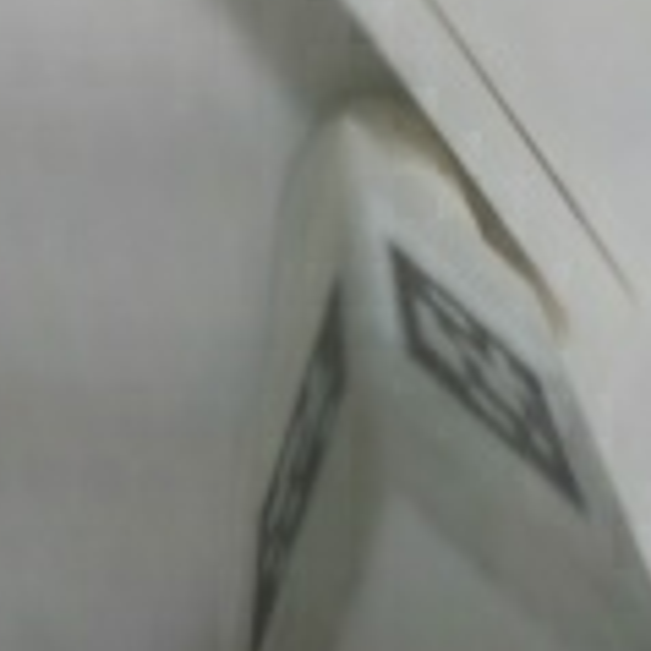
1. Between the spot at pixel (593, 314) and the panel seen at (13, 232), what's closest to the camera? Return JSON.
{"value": "spot at pixel (593, 314)"}
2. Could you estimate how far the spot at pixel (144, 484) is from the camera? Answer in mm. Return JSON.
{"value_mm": 157}
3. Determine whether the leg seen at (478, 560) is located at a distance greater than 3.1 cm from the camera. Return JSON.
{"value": true}
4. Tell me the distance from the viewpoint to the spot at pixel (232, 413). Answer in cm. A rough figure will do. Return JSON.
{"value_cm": 16}
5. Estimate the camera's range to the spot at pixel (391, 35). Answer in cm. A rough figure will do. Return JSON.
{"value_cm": 12}
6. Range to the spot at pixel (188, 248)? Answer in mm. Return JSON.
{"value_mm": 149}
